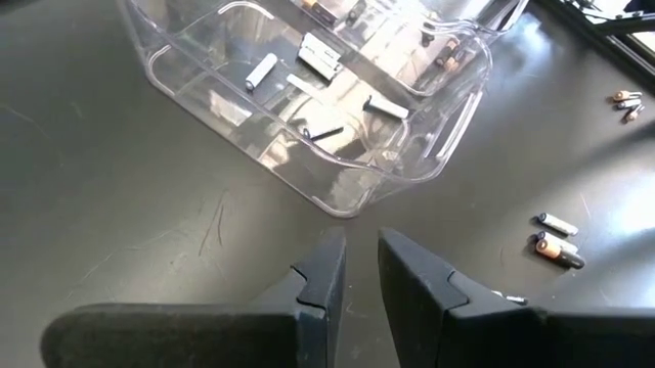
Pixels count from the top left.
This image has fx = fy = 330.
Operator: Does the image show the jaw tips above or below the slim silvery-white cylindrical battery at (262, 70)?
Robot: below
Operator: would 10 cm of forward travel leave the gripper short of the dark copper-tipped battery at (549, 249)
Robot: yes
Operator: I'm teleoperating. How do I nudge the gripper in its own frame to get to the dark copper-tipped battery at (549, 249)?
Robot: right by 20.2 cm, down by 11.1 cm, forward by 18.4 cm
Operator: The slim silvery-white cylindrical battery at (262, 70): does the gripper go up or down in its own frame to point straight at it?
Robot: up
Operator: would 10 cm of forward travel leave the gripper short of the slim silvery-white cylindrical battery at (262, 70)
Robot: yes
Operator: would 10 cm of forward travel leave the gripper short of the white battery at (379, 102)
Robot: yes
